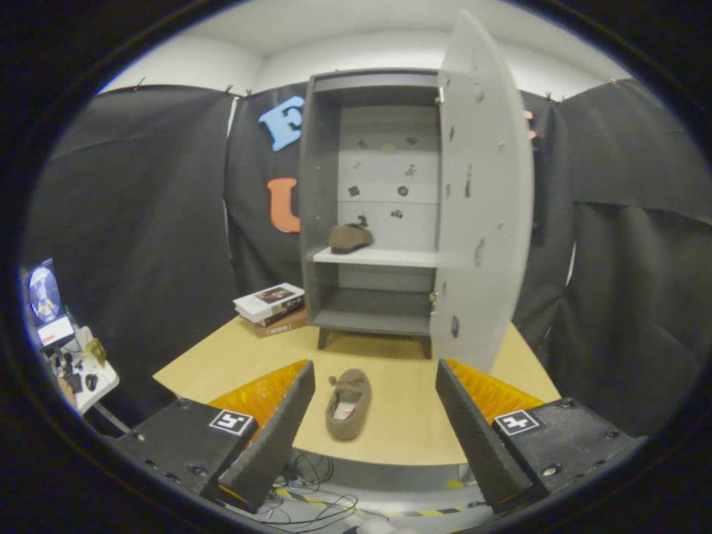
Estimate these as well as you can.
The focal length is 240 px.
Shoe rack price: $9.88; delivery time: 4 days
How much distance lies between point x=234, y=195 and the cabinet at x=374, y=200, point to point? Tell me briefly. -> roughly 785 mm
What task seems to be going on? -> A two-fingered gripper seems to be putting a pair of brown shoes into a cabinet.
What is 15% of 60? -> 15% of 60 is 9.
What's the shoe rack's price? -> $9.88
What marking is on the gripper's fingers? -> Black-and-white square tags
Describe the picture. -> A fisheye view shows a gripper over a wooden table with a brown shoe on it, an open grey cabinet holding another shoe, a stack of books, and black curtains behind.
